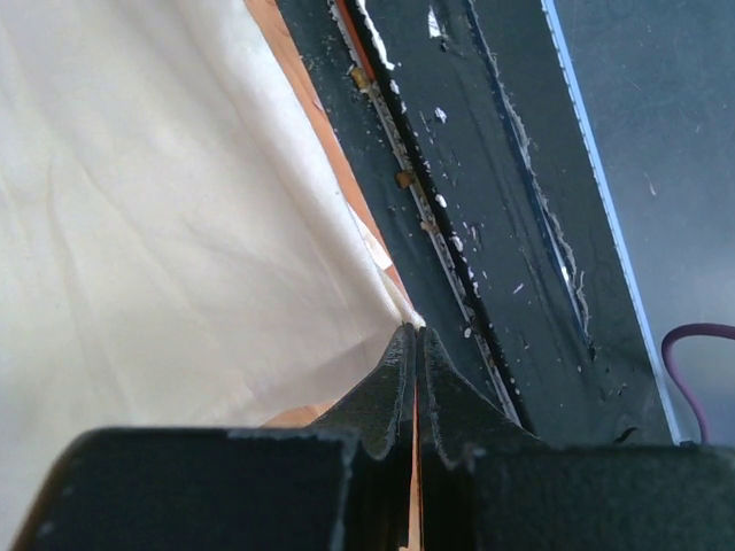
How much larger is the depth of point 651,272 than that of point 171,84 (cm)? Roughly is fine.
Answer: 15 cm
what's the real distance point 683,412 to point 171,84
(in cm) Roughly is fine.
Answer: 41 cm
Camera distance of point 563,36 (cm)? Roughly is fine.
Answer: 29 cm
